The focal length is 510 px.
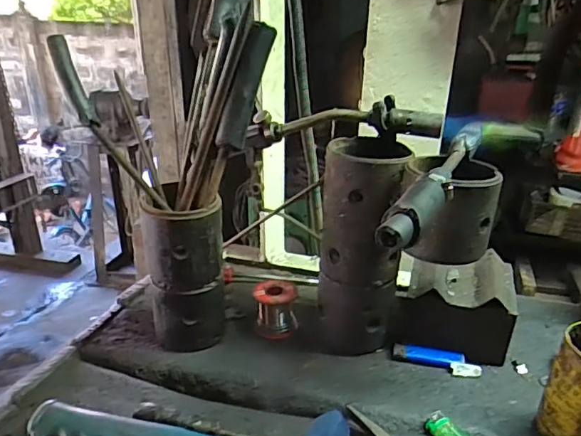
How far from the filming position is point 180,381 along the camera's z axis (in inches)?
22.05

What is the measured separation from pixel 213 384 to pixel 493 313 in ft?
1.044

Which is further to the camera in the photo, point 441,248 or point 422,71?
point 422,71

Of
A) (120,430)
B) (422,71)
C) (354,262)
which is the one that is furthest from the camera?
(422,71)

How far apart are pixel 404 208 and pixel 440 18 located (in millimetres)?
496

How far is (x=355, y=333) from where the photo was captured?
0.569 metres

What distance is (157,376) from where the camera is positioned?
56.3 cm

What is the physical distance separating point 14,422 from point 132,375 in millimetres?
114

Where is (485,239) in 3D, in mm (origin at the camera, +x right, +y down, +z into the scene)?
(183, 21, 467)

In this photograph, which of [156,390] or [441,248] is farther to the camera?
[156,390]

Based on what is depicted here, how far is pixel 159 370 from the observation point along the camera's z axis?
1.848 feet

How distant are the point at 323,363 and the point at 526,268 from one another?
626mm

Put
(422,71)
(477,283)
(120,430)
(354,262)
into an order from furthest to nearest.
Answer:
(422,71) → (477,283) → (354,262) → (120,430)

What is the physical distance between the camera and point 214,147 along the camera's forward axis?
0.543 m

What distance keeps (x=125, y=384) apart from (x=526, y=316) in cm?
51.3

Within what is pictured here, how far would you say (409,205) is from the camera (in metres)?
0.341

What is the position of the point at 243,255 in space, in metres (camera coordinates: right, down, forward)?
(-0.068, 0.059, 0.766)

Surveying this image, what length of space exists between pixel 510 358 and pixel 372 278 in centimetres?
20.2

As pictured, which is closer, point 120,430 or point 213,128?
point 120,430

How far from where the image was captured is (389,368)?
21.90 inches

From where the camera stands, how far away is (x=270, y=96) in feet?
2.164

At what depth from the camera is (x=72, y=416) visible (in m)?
0.454

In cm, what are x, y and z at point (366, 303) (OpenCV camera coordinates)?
(8.4, 9.5, 54.9)
